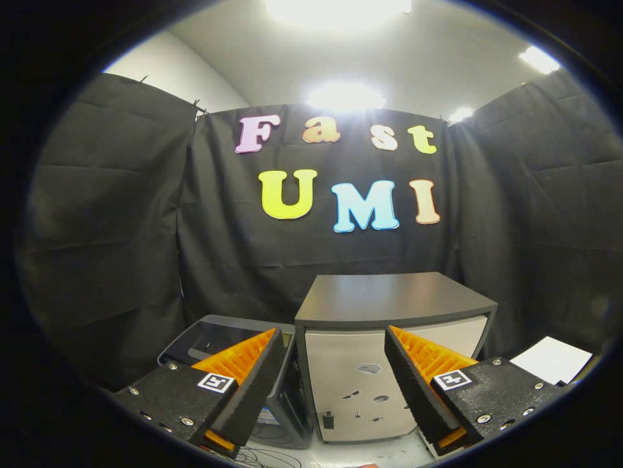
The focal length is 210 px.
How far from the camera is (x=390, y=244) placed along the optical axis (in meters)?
1.065

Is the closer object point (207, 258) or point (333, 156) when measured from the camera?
point (207, 258)

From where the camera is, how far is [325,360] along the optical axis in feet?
1.026

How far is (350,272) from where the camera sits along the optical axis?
1.091 meters

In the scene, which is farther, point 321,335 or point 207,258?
point 207,258

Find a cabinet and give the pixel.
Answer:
[393, 299]

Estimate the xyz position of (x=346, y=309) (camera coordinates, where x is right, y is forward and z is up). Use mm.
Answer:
(58, 336, -146)

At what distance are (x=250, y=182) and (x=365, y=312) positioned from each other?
3.423 feet

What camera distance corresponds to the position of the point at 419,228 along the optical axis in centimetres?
104.0

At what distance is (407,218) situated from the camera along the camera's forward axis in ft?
3.464

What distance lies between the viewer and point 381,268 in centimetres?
106.8

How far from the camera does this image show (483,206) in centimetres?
80.4

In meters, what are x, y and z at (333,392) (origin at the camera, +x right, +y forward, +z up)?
(0.033, 0.326, -0.380)

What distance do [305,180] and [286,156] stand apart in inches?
8.41

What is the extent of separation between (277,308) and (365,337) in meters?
0.871

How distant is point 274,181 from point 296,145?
0.281m

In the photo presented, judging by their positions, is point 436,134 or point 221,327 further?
point 436,134

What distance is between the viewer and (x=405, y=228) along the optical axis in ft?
3.457
